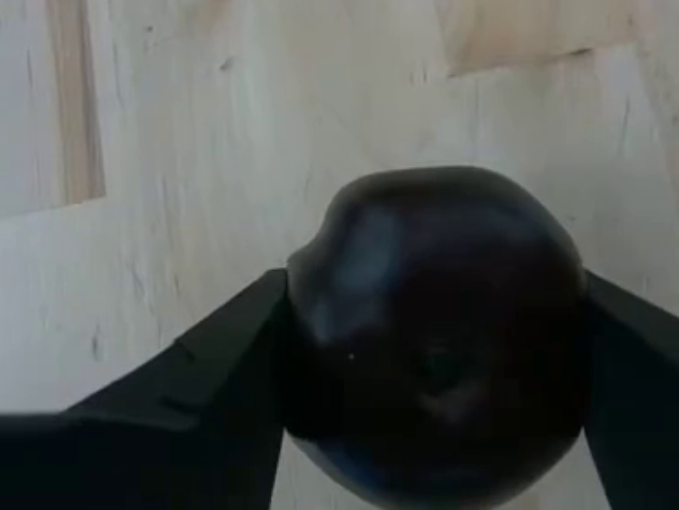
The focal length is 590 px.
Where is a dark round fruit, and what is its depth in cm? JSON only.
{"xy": [435, 357], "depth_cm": 8.1}
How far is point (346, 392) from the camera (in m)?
0.082
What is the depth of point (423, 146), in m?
0.138
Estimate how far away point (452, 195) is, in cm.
9.1
